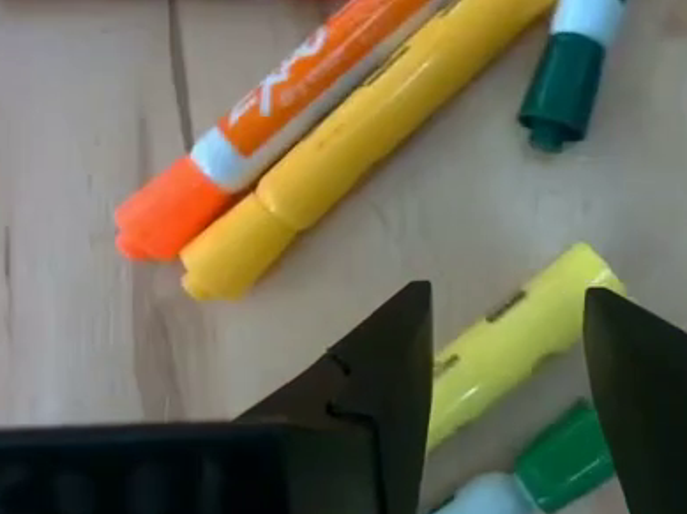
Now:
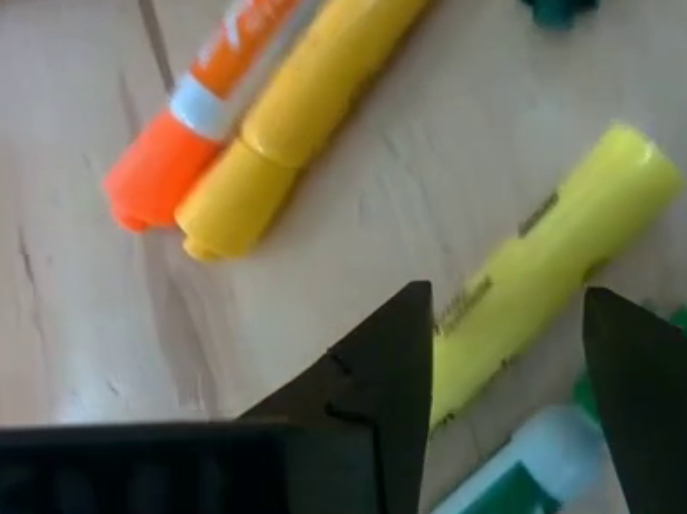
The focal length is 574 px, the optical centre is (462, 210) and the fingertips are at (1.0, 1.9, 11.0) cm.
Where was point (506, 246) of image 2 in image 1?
[474, 328]
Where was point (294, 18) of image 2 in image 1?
[322, 97]
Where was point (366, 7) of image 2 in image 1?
[388, 102]
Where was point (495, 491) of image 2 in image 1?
out of view
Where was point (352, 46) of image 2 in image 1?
[371, 133]
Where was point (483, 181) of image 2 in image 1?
[461, 266]
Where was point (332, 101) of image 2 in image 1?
[344, 177]
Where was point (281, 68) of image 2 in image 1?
[304, 139]
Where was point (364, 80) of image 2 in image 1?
[374, 163]
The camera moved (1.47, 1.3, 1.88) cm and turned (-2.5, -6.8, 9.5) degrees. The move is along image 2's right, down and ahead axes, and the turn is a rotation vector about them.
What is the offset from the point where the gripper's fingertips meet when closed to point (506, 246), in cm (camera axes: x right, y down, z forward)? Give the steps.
In image 1: (474, 328)
Lens distortion: small
With the camera's turn undone = (474, 328) rotated by (2.5, 6.8, -9.5) degrees = (559, 294)
Parallax in x = 559 − 506 = 53 px
Pixels from centre = 559 − 462 = 97 px
Depth = (focal length × move right − pixels from centre × move ahead) ÷ parallax = (574 × 1.47 − 97 × 1.88) ÷ 53 = (843.78 − 182.36) ÷ 53 = 661.42 ÷ 53 = 12.5 cm
Right of the camera = (x − centre x) × depth ÷ focal length = (506 − 462) × 12.5 ÷ 574 = 1.0 cm
Down from the camera = (y − centre y) × depth ÷ focal length = (246 − 210) × 12.5 ÷ 574 = 0.8 cm
From the fingertips = (right, down, depth) − fingertips = (1.0, 0.8, 12.5) − (1.0, 1.9, 11.0) = (0.0, -1.1, 1.5) cm
Between the fingers? no
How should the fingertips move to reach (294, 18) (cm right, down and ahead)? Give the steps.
In image 1: (322, 97)
Lens distortion: small
With the camera's turn undone = (322, 97) rotated by (2.5, 6.8, -9.5) degrees = (373, 93)
Parallax in x = 373 − 294 = 79 px
Pixels from centre = 373 − 462 = -89 px
Depth = (focal length × move right − pixels from centre × move ahead) ÷ parallax = (574 × 1.47 − (-89) × 1.88) ÷ 79 = (843.78 − (-167.32)) ÷ 79 = 1011.1 ÷ 79 = 12.8 cm
Right of the camera = (x − centre x) × depth ÷ focal length = (294 − 462) × 12.8 ÷ 574 = -3.7 cm
Down from the camera = (y − centre y) × depth ÷ focal length = (18 − 210) × 12.8 ÷ 574 = -4.3 cm
From the fingertips = (right, down, depth) − fingertips = (-3.7, -4.3, 12.8) − (1.0, 1.9, 11.0) = (-4.7, -6.2, 1.8) cm
Between the fingers? no
